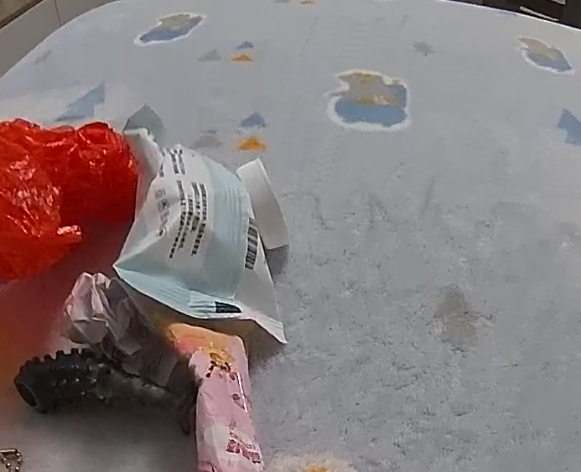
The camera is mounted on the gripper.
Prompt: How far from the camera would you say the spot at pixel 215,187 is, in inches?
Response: 7.4 inches.

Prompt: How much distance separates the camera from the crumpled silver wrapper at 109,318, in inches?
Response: 6.5 inches.

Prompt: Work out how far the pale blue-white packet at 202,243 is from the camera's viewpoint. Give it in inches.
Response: 6.8 inches.

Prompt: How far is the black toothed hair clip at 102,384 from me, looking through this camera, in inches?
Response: 6.3 inches.

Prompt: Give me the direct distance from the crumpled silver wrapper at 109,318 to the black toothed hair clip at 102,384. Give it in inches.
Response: 0.9 inches.

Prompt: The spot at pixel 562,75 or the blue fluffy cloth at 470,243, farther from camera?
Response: The spot at pixel 562,75.

